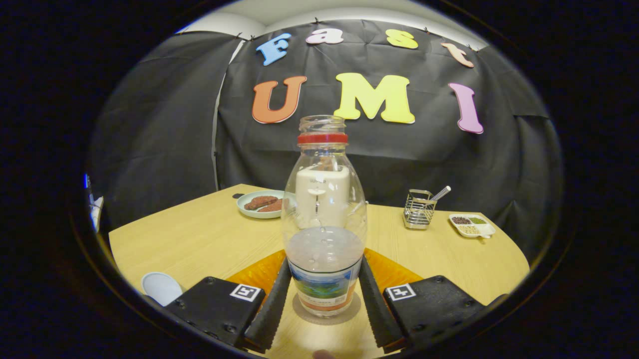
the orange coaster at pixel (254,273) ↔ the white cup at pixel (322,194) distance (centimeters): 8.4
the wooden table at pixel (199,239) ↔ the pale green plate at pixel (267,215) distance (centimeters): 20.4
the surface at (339,180) ↔ the surface at (384,103) distance (centimeters): 65.4
the surface at (420,184) ↔ the surface at (237,252) distance (centimeters): 65.7
